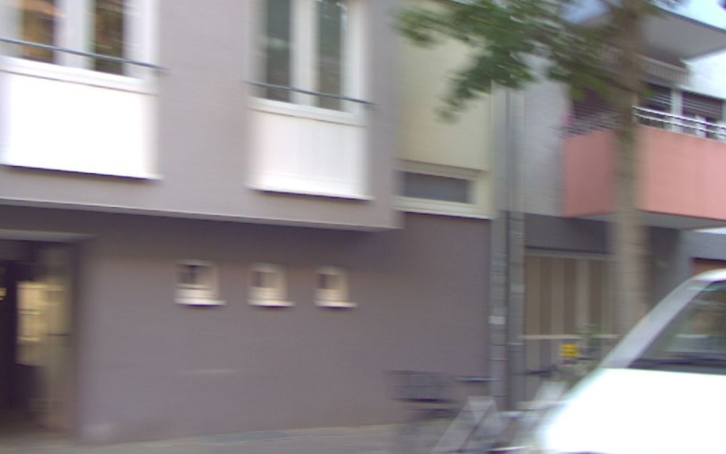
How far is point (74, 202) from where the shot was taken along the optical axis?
7602 mm

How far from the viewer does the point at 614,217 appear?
6882 mm

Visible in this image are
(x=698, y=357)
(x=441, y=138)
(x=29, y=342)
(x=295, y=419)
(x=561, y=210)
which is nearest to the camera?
(x=698, y=357)

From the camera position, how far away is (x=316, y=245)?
928cm

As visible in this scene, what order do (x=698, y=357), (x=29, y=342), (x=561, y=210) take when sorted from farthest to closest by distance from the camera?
(x=561, y=210) > (x=29, y=342) > (x=698, y=357)

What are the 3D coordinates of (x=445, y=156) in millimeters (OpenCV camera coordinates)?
(1072, -889, 10678)

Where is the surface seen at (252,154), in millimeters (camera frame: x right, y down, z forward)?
(-1213, -753, 8474)

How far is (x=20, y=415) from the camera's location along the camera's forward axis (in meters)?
9.15

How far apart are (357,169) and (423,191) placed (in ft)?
5.71

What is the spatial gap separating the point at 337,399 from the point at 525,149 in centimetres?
461

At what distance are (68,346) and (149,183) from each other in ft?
6.89

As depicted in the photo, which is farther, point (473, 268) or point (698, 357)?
point (473, 268)

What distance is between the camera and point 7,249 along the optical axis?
37.1 ft

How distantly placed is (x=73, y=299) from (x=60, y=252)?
73 centimetres

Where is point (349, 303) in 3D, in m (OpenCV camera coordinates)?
(-0.18, 0.90, 9.56)

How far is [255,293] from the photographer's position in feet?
29.2

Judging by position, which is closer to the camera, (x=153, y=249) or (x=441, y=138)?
(x=153, y=249)

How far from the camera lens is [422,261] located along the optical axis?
10.3 metres

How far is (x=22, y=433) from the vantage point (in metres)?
7.86

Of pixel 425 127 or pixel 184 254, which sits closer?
pixel 184 254

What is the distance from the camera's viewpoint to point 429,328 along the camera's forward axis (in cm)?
1029

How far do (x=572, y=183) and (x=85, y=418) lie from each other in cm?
753

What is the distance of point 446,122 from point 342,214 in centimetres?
254
